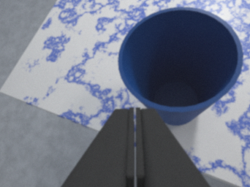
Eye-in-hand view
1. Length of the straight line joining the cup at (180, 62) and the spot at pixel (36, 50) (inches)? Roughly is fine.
10 inches
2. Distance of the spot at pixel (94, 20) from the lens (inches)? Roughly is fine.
12 inches
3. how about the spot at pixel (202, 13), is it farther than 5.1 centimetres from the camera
yep
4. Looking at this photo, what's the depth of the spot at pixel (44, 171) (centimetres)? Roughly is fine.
117 centimetres
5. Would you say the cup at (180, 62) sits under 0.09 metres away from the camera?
nope
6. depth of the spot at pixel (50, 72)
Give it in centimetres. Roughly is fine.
28 centimetres
